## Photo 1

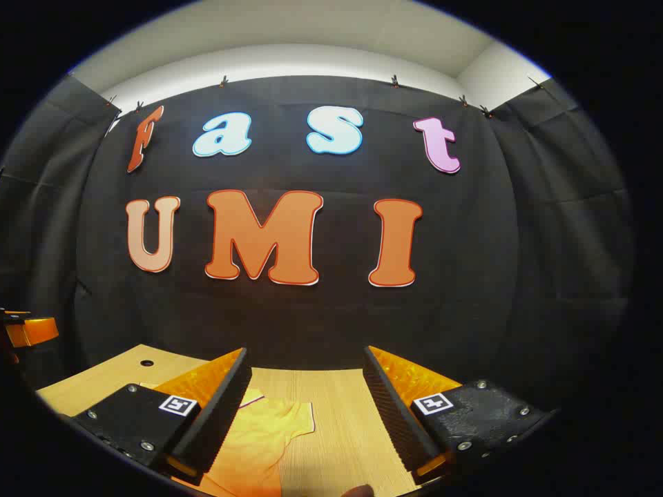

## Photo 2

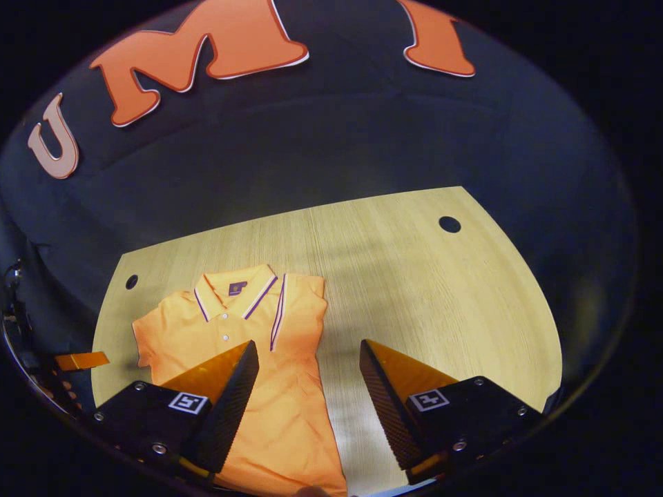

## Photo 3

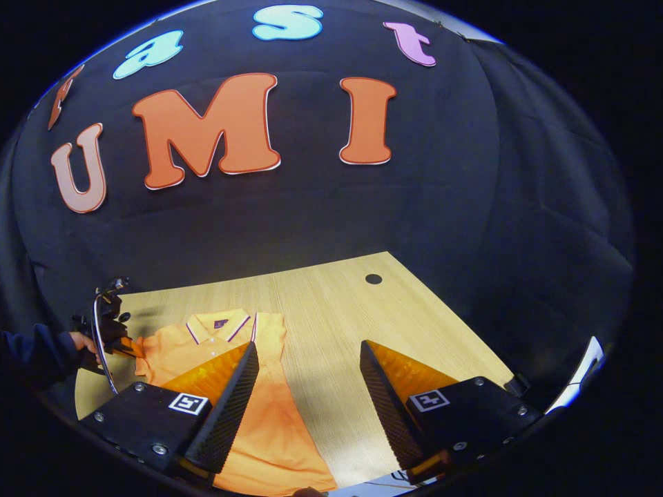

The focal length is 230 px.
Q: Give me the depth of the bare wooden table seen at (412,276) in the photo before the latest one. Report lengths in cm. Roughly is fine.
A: 37cm
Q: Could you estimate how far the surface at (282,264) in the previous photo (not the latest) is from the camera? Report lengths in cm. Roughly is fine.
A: 42cm
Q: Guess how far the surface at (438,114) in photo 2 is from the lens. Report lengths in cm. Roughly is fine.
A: 32cm
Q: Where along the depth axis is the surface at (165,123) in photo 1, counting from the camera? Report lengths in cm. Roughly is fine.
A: 55cm
